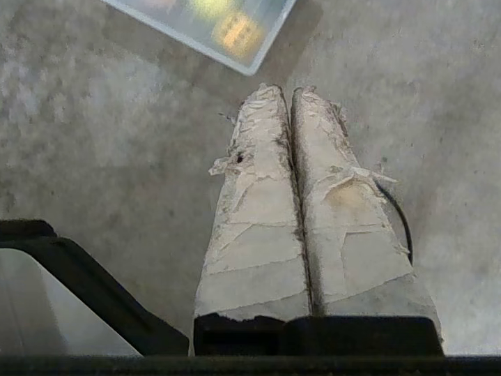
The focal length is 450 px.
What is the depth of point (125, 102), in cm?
62.1
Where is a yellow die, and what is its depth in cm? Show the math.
Position in the image: (236, 31)
Edge pixels: (221, 19), (254, 47)
Apparent size = sqrt((254 - 221)**2 + (47 - 19)**2) = 43 px
True size ~ 5.6 cm
Depth = focal length * true size / apparent size = 450 * 5.6 / 43 = 58.6 cm
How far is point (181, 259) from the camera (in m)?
0.59
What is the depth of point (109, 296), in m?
0.40
